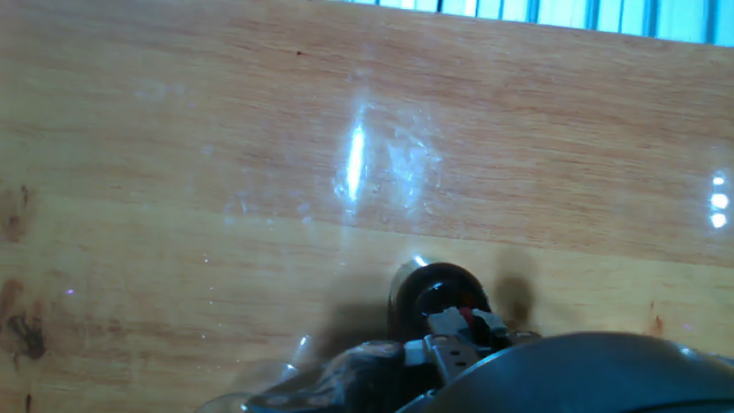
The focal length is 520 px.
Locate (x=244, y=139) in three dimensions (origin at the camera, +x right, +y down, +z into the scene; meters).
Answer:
(-0.094, -0.051, 0.375)

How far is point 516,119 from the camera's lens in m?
0.378

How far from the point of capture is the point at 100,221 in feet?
1.216

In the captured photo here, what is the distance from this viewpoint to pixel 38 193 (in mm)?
371

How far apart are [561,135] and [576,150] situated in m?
0.015

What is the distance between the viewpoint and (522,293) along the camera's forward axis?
371 mm

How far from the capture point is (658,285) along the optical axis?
37.2 centimetres

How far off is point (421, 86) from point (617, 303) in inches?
8.23

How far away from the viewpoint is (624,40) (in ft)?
1.254

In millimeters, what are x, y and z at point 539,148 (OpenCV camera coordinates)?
(120, -44, 377)

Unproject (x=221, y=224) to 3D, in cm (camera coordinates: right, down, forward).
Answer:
(-10.9, 1.0, 37.1)

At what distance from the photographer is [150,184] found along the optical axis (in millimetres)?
373

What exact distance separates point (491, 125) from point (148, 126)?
24.7 centimetres

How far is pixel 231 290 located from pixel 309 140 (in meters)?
0.121

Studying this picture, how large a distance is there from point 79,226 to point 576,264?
13.96 inches

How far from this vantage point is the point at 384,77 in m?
0.379

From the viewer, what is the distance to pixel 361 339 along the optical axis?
368 mm

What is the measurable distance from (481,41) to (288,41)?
0.462 feet
